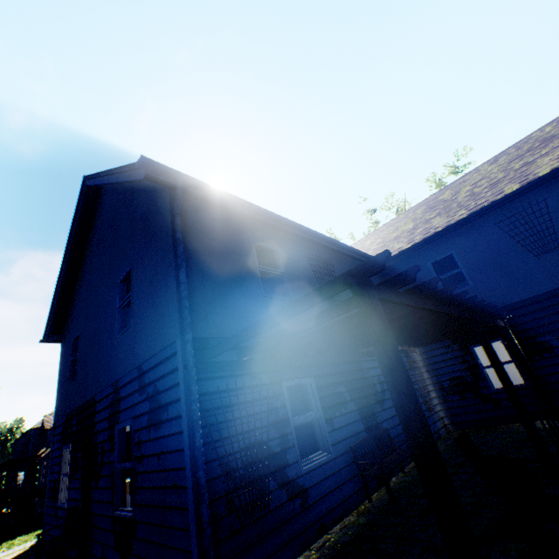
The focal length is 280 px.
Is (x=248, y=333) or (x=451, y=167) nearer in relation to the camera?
(x=248, y=333)

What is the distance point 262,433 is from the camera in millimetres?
4824

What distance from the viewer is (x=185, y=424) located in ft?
13.4

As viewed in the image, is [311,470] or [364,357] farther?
[364,357]

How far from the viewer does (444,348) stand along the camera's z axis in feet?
35.0

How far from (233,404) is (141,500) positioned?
2237mm

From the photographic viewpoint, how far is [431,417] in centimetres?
970

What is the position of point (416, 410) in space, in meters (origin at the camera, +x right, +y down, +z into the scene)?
(1.09, 1.04, 2.23)

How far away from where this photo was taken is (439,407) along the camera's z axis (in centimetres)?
1047

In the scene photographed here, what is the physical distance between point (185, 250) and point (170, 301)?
108 cm

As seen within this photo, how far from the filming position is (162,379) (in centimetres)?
485

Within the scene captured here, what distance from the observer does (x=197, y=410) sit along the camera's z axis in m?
4.13

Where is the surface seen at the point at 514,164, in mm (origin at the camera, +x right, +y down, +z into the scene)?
(9850, -4806, 11695)

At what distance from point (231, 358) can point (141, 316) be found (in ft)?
7.52

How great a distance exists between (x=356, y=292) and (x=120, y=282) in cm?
687

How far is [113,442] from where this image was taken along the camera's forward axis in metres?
6.00

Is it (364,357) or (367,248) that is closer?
(364,357)

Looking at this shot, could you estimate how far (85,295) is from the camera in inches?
395

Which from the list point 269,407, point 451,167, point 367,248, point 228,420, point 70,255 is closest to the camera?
point 228,420

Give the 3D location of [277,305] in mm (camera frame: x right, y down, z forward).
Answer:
(-52, 617, 6688)

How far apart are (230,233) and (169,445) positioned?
4377mm

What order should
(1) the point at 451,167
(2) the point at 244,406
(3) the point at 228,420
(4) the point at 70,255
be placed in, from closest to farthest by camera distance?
1. (3) the point at 228,420
2. (2) the point at 244,406
3. (4) the point at 70,255
4. (1) the point at 451,167

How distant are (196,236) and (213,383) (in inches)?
118
